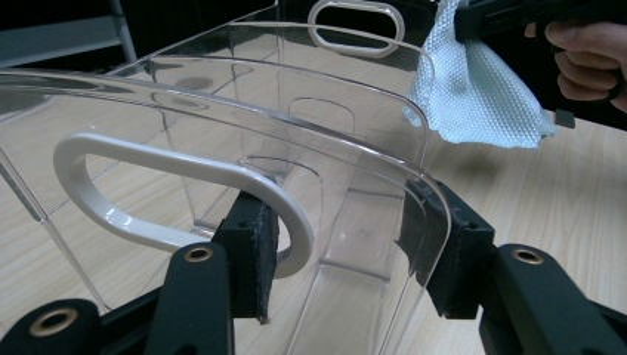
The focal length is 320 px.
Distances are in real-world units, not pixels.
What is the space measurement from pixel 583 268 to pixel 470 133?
125 millimetres

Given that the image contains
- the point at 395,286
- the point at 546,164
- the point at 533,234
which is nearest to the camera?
the point at 395,286

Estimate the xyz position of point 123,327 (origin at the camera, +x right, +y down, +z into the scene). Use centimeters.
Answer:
(-3.6, 2.8, 6.1)

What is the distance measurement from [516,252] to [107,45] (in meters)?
2.209

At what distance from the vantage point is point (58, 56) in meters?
1.742

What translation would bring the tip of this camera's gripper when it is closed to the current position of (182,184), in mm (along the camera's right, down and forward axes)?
(-122, -2, 162)

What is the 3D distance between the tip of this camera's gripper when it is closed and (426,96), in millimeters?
184

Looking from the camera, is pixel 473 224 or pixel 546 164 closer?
pixel 473 224

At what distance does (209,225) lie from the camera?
239mm

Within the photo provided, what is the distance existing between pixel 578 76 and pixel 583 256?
140 mm

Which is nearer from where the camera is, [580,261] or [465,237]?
[465,237]

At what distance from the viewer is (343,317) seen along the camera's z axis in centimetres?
18.9

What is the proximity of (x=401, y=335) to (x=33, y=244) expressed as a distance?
0.821 ft

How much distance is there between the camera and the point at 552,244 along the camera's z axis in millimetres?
243

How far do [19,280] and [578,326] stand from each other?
10.74 inches

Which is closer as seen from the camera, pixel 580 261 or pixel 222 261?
pixel 222 261

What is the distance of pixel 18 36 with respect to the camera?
1492mm

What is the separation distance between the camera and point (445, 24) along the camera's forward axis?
9.60 inches

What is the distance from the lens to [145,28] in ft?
6.229

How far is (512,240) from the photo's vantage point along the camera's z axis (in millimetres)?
245

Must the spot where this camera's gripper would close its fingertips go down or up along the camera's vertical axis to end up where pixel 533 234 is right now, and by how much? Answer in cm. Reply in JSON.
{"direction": "down", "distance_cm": 3.7}

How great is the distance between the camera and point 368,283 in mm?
208

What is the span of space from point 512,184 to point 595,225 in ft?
0.221

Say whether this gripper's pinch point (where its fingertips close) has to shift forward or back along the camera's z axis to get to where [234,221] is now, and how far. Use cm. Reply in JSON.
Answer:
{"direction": "back", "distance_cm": 3.8}

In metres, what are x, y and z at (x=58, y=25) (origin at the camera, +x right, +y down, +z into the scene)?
(-1.271, -0.757, 1.586)

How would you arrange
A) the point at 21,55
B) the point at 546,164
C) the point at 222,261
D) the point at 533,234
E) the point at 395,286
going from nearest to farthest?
the point at 222,261, the point at 395,286, the point at 533,234, the point at 546,164, the point at 21,55

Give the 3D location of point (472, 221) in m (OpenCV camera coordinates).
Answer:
(0.036, 0.010, 0.073)
